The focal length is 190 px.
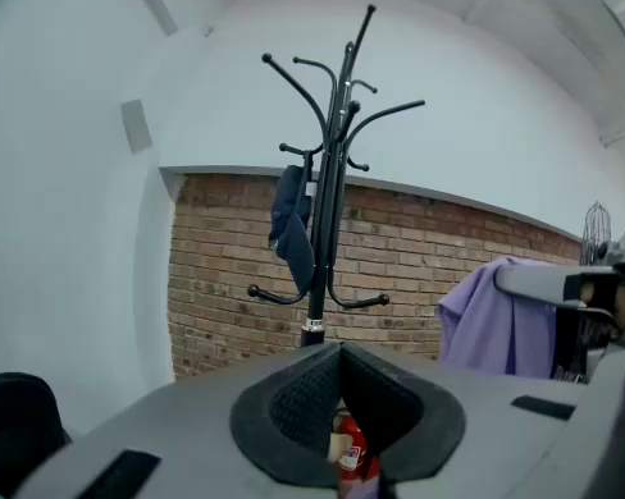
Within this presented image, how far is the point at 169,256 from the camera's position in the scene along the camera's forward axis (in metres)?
0.851

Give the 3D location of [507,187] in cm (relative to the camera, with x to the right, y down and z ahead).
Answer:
(88.5, -29.4, 60.8)

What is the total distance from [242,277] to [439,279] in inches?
35.04

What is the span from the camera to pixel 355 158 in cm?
65.8

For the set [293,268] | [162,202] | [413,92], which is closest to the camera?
[293,268]

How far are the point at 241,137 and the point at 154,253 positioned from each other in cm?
63.7

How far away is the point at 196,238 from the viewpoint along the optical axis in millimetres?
846

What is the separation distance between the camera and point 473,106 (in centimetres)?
61.6

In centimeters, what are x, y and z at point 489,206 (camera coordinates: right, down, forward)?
(78.3, -19.7, 64.7)

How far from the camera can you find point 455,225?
2.543 ft

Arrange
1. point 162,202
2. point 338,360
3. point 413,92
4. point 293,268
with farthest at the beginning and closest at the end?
point 162,202
point 413,92
point 293,268
point 338,360

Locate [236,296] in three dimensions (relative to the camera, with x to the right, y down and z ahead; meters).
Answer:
(-0.338, 0.204, 0.822)

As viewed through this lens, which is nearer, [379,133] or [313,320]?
[313,320]

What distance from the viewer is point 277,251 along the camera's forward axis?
15.13 inches

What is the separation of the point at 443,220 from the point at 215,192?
1074 mm

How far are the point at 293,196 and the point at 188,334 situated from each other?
0.889m

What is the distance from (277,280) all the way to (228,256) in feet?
0.803

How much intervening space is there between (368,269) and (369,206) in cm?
27.3

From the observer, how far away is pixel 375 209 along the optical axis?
80.1 centimetres

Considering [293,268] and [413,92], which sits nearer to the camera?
[293,268]

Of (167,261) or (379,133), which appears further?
(167,261)

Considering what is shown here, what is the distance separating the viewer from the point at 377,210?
2.626 feet

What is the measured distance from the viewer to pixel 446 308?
16.5cm
